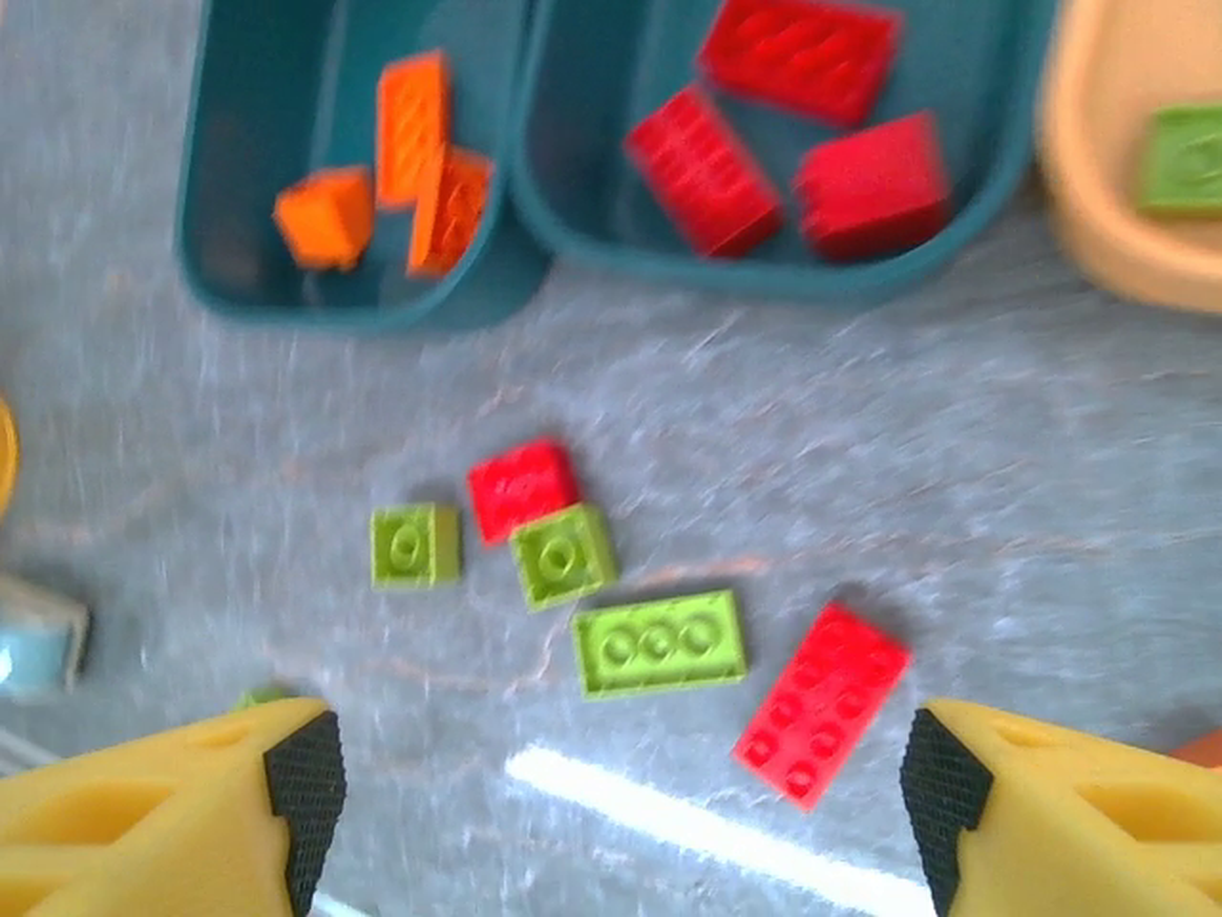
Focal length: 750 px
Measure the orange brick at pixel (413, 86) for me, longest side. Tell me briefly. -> Around 69mm long.
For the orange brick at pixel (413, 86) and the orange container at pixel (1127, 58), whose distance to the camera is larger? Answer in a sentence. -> The orange brick is further.
